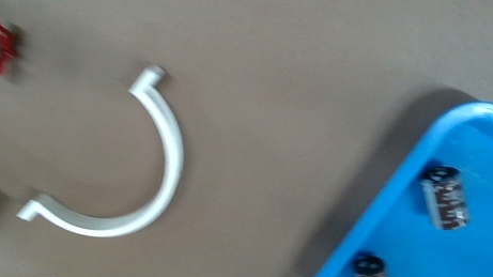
Q1. Okay, and how long is the dark electrolytic capacitor located at (443, 189)?
A1. I'd put the dark electrolytic capacitor located at (443, 189) at 52mm.

